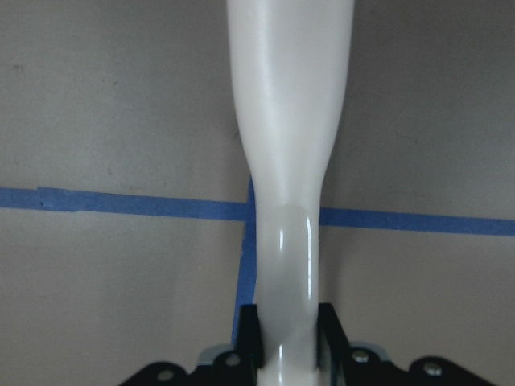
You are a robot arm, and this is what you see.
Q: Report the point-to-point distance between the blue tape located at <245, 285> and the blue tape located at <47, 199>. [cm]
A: 10.5 cm.
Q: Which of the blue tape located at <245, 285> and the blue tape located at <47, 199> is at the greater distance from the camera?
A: The blue tape located at <245, 285>.
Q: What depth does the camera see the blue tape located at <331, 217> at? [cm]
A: 19.2 cm.
